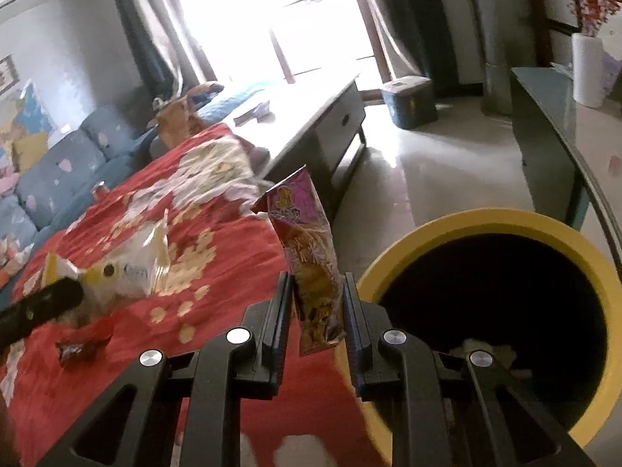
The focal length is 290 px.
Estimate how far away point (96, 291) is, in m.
0.123
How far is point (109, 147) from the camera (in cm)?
217.5
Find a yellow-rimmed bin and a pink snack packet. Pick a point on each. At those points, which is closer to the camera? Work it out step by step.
Yellow-rimmed bin: pixel (500, 226), depth ≈ 25.4 cm
Pink snack packet: pixel (313, 259), depth ≈ 11.5 cm
Compare the depths: 11.5 < 25.4
Answer: pink snack packet
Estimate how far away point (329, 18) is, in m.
1.853
